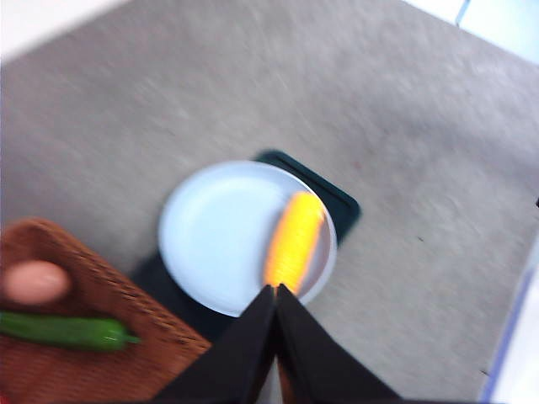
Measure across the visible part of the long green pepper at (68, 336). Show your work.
True size ≈ 2.8 cm
Edge pixels: (68, 348), (70, 317)
Apparent size = √((70 - 68)² + (348 - 317)²) = 31 px
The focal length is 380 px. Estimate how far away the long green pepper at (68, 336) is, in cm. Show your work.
Distance from the camera = focal length · true size / apparent size = 380 · 2.8 / 31 = 34.3 cm
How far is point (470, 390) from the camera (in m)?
0.408
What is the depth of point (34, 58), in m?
0.619
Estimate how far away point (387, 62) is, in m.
0.713
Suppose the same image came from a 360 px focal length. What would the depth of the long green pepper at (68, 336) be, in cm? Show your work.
Distance from the camera = focal length · true size / apparent size = 360 · 2.8 / 31 = 32.5 cm
